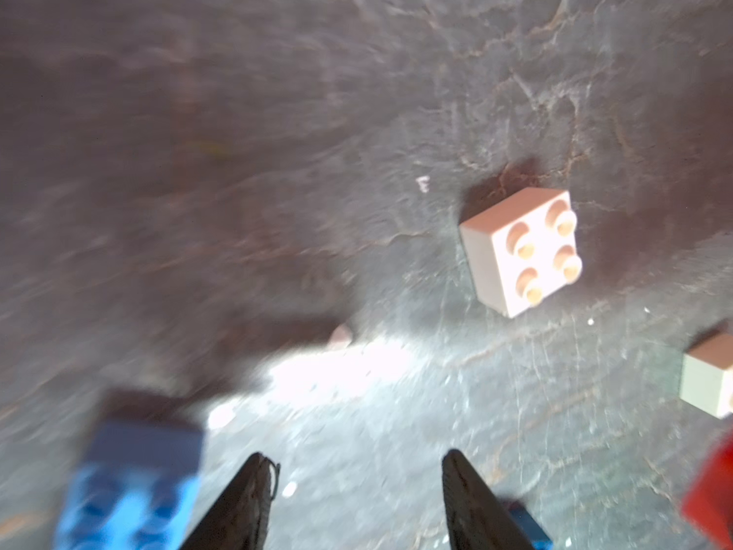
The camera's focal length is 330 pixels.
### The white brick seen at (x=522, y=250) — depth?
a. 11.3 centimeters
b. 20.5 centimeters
a.

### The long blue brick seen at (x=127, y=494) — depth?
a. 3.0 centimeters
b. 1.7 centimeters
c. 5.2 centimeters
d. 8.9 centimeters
d.

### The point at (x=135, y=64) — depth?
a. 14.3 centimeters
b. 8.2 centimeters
b.

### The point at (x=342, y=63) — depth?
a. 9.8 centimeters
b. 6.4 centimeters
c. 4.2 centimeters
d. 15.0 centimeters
a.

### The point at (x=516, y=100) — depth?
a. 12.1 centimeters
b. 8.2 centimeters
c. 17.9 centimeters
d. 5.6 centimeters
a.

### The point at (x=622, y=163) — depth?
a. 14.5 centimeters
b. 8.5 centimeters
a.

